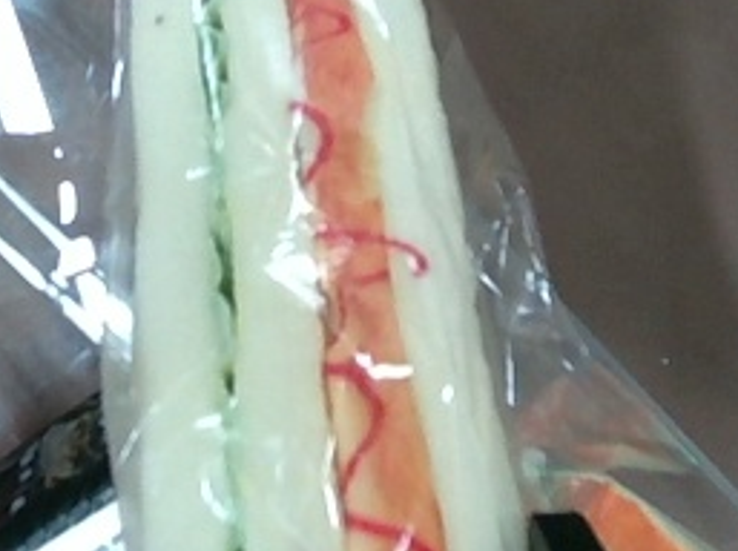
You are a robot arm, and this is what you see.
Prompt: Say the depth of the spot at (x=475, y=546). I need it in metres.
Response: 0.144 m

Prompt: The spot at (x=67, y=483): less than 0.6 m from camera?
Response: yes

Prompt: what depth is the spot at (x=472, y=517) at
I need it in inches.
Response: 5.7 in

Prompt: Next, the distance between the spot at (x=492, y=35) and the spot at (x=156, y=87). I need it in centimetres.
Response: 21.2 cm

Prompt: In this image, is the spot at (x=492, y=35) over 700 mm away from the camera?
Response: no

